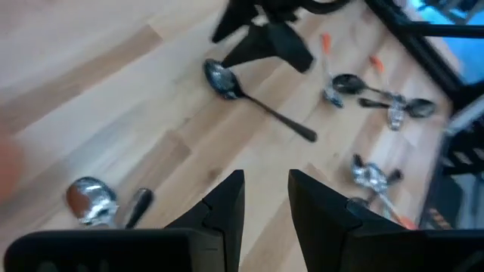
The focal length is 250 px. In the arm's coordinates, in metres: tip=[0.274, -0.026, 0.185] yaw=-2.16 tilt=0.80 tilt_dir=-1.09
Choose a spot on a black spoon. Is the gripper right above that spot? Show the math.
Black spoon: pixel (221, 76)
Where the gripper would land: (178, 206)
Gap right in the picture ≈ 0.043 m
Gap up in the picture ≈ 0.177 m
Picture right, in the arm's axes = (cos(yaw), sin(yaw)) = (cos(-2.16), sin(-2.16)) = (-0.556, -0.831)
Picture up, in the arm's axes = (-sin(yaw), cos(yaw)) = (0.831, -0.556)
Move = gap right · picture right + gap up · picture up = 0.043 · (-0.556, -0.831) + 0.177 · (0.831, -0.556) = (0.123, -0.134) m
Target = tip + move = (0.274, -0.026) + (0.123, -0.134) = (0.397, -0.160) m
Length of the move = √(0.123² + (-0.134)²) = 0.182 m
Lined up (within 0.02 m)? 0.182 ≥ 0.02, so no
